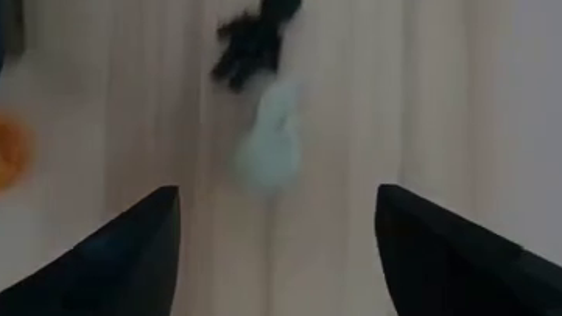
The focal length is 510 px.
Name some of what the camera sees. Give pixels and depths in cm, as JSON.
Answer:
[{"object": "cream trinket", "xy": [268, 143], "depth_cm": 15.6}]

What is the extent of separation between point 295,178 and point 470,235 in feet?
0.26

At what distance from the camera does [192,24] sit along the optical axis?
15.0 centimetres

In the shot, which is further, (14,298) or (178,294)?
(178,294)

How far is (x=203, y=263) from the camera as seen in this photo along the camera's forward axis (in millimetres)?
156

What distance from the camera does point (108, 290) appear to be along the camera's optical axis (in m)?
0.06

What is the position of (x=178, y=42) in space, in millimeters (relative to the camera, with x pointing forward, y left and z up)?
(149, 31, 35)

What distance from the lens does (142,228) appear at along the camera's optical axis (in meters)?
0.08

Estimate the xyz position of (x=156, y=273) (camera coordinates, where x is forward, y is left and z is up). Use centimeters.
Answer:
(8.5, 2.1, -1.9)

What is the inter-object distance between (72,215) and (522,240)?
0.459 feet

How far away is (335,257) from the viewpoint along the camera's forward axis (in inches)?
6.35

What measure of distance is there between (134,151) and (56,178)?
0.98 inches

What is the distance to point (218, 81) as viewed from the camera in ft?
0.50

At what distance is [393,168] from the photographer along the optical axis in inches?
6.38

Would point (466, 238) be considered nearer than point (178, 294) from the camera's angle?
Yes

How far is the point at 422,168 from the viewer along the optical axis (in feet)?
0.54

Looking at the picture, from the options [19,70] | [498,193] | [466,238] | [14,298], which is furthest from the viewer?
[498,193]

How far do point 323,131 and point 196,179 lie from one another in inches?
1.62
